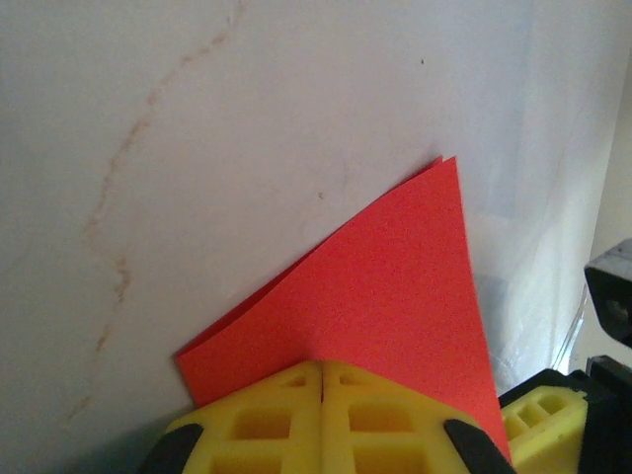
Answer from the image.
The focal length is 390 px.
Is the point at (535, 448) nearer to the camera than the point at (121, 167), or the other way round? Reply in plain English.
That's the point at (121, 167).
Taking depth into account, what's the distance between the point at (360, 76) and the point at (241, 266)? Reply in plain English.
That's roughly 5.0cm.
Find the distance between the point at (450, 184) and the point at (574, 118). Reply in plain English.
Around 21.1cm.
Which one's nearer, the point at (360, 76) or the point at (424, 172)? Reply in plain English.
The closer one is the point at (360, 76).
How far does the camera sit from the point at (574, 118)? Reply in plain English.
The point at (574, 118) sits about 26.7cm away.
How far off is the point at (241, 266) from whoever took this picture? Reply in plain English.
Approximately 7.2cm.
